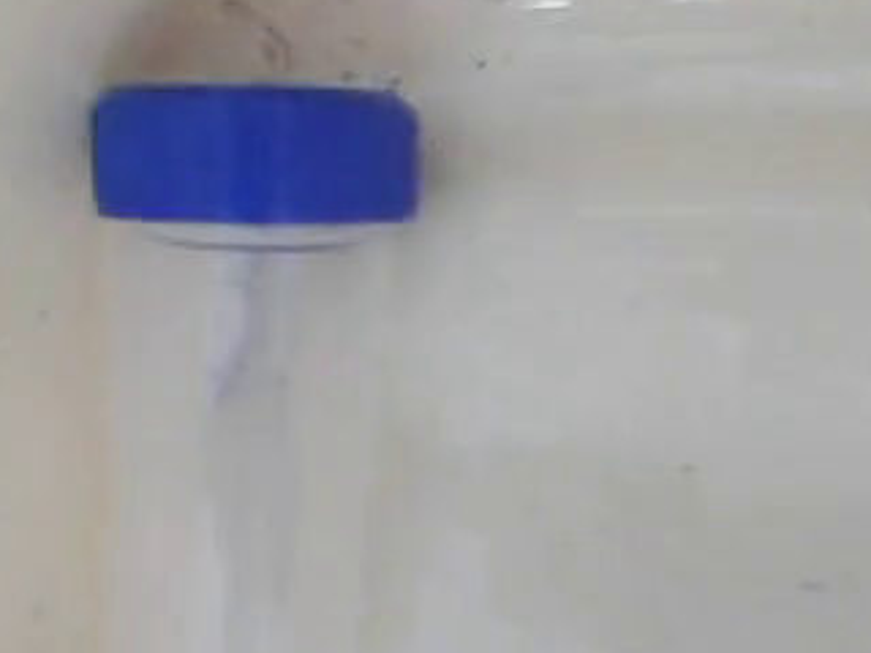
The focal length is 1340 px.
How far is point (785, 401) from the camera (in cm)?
13.9
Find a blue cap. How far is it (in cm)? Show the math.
Location: (224, 156)
Opposite edges: (255, 85), (255, 224)
Apparent size = 224 − 85 = 139 px
Actual size ≈ 1.3 cm
Distance = focal length × actual size / apparent size = 1340 × 1.3 / 139 = 12.5 cm
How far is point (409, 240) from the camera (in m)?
0.146
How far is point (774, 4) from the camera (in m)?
0.132
